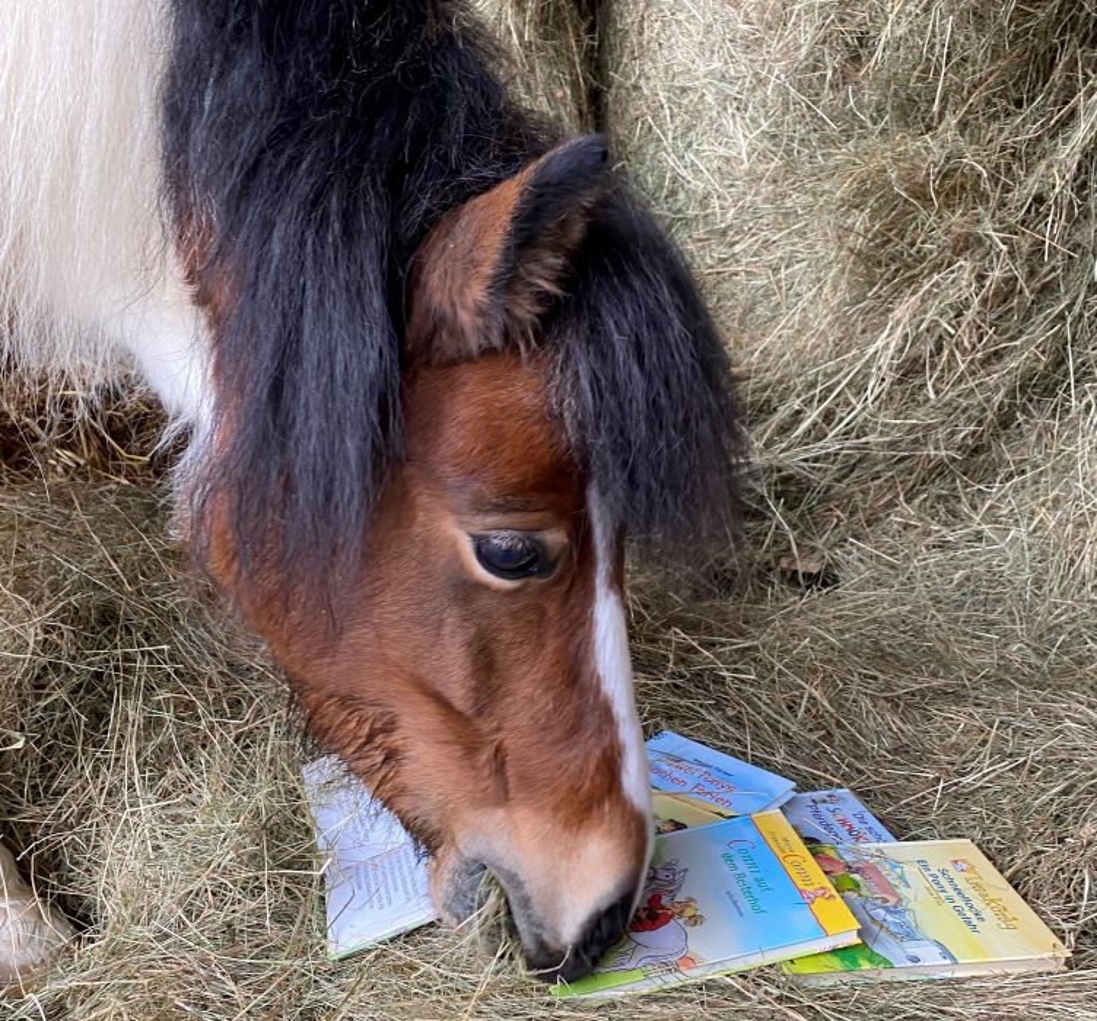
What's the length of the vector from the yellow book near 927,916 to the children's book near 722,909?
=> About 14.0 centimetres, straight-line.
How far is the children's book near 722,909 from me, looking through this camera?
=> I'd say 96.3 centimetres.
